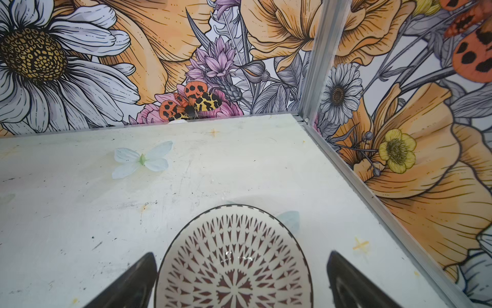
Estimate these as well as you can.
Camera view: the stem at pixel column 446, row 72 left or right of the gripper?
right

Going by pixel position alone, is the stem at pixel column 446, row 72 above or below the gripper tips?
above

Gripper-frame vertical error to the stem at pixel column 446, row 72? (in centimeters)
8.6 up

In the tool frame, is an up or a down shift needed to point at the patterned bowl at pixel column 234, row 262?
down

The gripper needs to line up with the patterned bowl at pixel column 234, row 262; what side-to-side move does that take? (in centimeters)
0.5 left

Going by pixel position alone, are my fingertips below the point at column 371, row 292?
no

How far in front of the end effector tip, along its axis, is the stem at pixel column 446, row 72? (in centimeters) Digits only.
17.0

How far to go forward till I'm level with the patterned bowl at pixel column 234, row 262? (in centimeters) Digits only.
5.3

